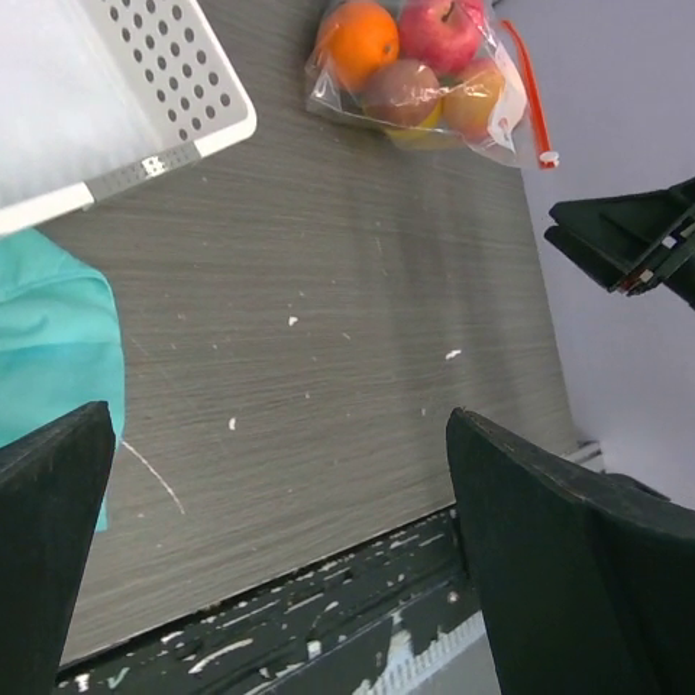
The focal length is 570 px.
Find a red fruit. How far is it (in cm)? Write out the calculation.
Pixel: (439, 29)
Edge pixels: (400, 37), (481, 37)
Apparent size = 481 - 400 = 81 px
Physical size ≈ 7.2 cm
Depth = focal length × physical size / apparent size = 570 × 7.2 / 81 = 50.7 cm
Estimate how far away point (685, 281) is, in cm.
43.8
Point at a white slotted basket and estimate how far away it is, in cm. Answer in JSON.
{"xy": [162, 51], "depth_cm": 37.5}
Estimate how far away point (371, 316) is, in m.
0.541
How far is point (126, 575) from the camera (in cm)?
34.0
